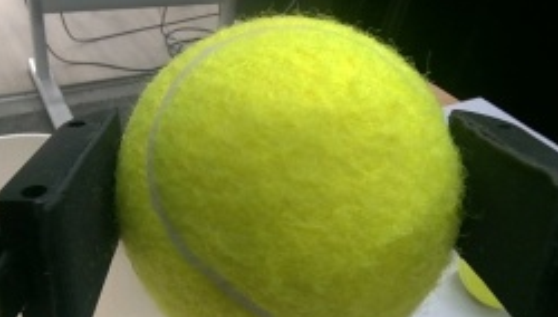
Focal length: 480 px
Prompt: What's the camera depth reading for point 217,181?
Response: 83 mm.

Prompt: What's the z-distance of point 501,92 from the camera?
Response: 1407 mm.

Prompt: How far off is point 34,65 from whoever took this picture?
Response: 1711 mm.

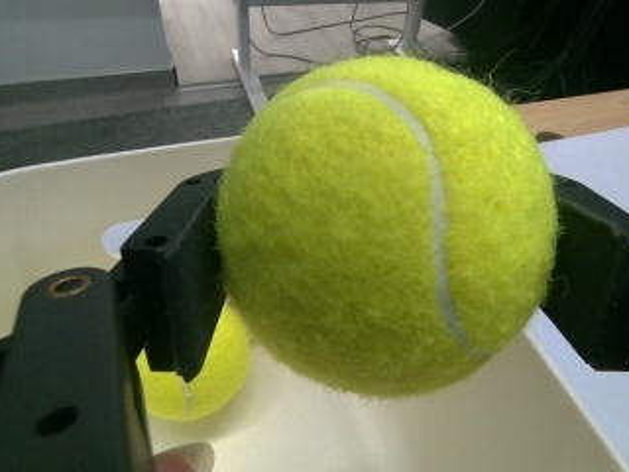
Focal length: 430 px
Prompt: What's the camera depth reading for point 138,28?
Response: 1536 mm.

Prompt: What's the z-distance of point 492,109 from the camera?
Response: 79 mm.

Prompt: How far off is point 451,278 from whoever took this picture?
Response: 73 mm.

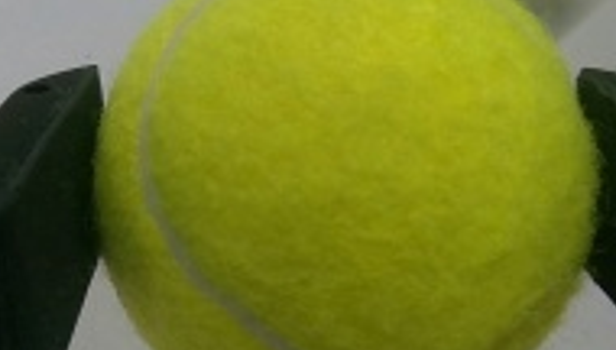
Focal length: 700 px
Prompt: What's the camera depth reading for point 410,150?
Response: 82 mm.

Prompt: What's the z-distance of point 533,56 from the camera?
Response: 91 mm.

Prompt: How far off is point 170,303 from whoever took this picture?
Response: 88 mm.

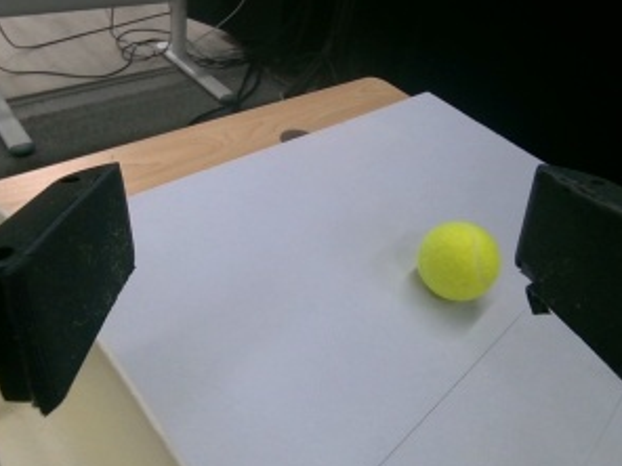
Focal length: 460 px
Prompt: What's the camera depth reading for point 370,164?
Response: 530 mm.

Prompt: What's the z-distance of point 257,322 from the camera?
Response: 338 mm.

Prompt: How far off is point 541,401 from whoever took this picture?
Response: 346 mm.

